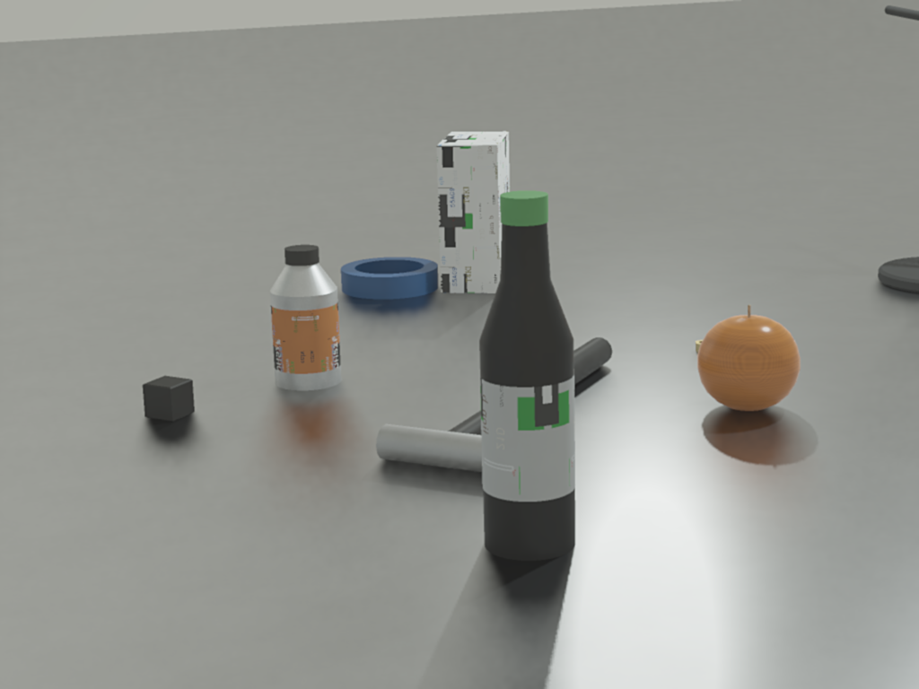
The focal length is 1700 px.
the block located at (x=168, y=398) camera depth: 1.4 meters.
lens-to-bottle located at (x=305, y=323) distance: 1.5 meters.
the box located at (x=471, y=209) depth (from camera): 1.8 meters.
